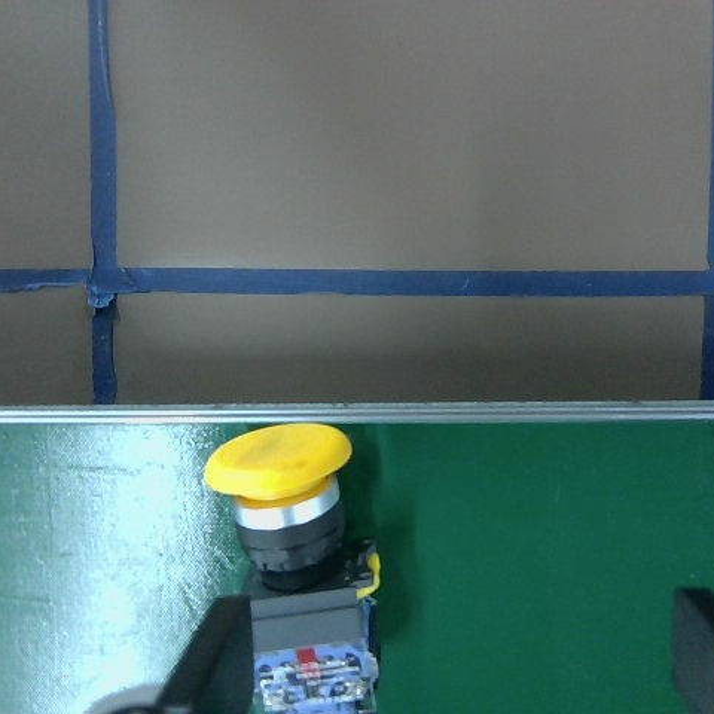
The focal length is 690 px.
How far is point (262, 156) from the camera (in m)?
0.27
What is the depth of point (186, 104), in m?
0.27
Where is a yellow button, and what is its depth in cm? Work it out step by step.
Position in the image: (275, 461)
Opposite edges: (206, 476), (352, 447)
Span in pixels = √((352 - 206)² + (476 - 447)²) = 149 px
Real span ≈ 4.3 cm
Depth = focal length · real span / span in pixels = 690 · 4.3 / 149 = 19.9 cm
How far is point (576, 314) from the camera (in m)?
0.28
